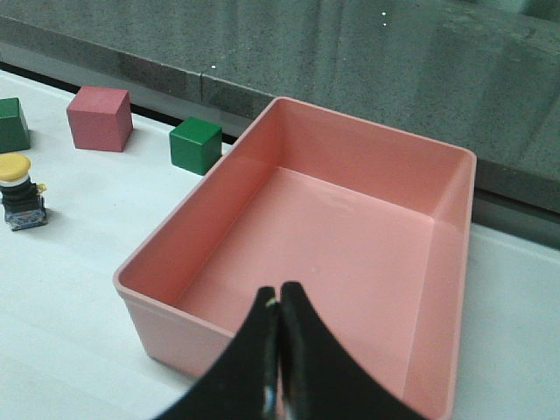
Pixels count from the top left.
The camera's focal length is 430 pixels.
If I poke the pink cube located at 100,118 on its right side, will it slide toward the centre of the photo?
(A) yes
(B) no
(B)

If this photo were rotated 90 degrees clockwise, would the green cube located at 195,142 end up above or below the pink cube located at 100,118?
(A) below
(B) above
(A)

Suppose the robot wants the green cube located at 195,142 to leave its view as fast as possible. Should it rotate the camera right or left?
(A) left
(B) right
(B)

